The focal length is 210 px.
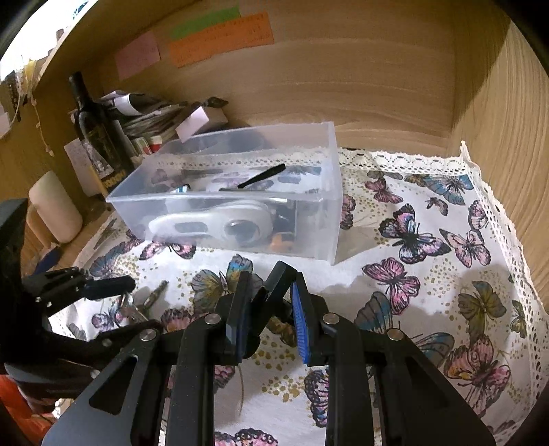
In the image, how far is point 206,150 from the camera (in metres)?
0.319

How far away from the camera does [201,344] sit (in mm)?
63

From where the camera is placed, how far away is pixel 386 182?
251 mm

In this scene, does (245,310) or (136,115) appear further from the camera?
(136,115)

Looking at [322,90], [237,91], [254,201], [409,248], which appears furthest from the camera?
[237,91]

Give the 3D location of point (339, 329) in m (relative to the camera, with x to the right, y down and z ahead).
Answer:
(0.027, 0.039, 0.072)

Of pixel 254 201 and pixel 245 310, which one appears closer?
pixel 245 310

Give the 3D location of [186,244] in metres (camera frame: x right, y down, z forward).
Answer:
(-0.094, 0.020, 0.227)

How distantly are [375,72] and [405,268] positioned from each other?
0.303 meters

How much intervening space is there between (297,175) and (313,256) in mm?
148

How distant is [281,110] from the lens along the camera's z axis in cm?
34.2

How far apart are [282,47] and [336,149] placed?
0.239 metres

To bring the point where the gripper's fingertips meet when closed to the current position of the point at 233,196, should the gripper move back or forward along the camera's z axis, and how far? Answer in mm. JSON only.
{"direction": "forward", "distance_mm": 25}

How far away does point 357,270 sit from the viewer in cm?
17.2

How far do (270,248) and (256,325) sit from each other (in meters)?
0.094

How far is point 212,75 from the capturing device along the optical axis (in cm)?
31.4

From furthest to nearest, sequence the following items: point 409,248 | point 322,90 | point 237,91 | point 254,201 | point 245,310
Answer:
1. point 237,91
2. point 322,90
3. point 409,248
4. point 254,201
5. point 245,310

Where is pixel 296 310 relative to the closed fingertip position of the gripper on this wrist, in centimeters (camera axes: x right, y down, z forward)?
(1.1, 0.3, -3.6)

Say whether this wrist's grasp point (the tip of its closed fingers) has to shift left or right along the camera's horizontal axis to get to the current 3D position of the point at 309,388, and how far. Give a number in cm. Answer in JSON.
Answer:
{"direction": "right", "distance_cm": 2.6}

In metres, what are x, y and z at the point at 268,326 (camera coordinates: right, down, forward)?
(-0.001, 0.077, 0.151)

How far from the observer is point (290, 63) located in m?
0.274

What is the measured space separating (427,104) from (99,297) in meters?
0.519

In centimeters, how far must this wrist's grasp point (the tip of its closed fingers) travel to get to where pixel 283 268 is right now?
2.3

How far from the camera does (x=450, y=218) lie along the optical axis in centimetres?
18.5

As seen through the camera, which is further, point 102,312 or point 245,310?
point 102,312

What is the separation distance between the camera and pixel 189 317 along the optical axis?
164 millimetres

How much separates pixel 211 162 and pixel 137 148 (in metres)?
0.164
